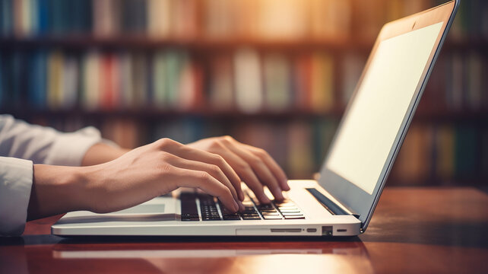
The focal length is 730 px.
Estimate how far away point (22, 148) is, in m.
0.86
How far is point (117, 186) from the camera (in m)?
0.62
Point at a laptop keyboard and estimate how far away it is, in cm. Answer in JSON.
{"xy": [251, 211], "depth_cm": 66.0}
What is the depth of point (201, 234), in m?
0.60
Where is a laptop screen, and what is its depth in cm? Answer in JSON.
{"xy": [380, 107], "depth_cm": 70.6}
